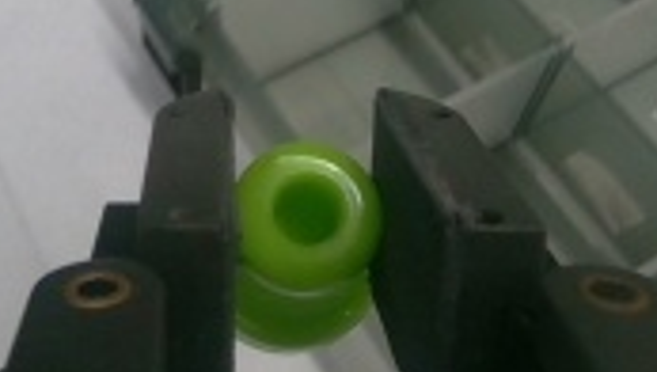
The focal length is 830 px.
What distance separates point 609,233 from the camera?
0.681ft

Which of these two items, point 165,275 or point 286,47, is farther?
point 286,47

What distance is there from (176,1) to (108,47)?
0.157 ft

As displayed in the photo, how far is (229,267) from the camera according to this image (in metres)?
0.079

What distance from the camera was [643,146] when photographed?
18.1 cm

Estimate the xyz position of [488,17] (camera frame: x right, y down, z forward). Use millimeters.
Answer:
(39, -42, 207)

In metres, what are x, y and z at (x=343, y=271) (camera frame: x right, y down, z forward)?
(0.001, 0.010, 0.100)

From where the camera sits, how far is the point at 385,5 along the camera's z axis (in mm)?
229

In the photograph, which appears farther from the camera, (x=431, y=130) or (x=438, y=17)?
(x=438, y=17)

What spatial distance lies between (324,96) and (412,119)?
12.9 cm

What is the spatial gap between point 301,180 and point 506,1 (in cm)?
11.2

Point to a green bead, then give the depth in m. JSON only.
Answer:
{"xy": [301, 256], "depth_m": 0.099}

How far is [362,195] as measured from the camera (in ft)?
0.335

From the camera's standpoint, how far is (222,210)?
0.080 meters

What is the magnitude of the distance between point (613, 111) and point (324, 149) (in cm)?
10.0

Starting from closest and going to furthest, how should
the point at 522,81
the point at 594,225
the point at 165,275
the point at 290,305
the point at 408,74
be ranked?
the point at 165,275
the point at 290,305
the point at 522,81
the point at 594,225
the point at 408,74

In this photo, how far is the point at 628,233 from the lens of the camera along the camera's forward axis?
201mm

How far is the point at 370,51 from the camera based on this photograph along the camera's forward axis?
23.4 cm
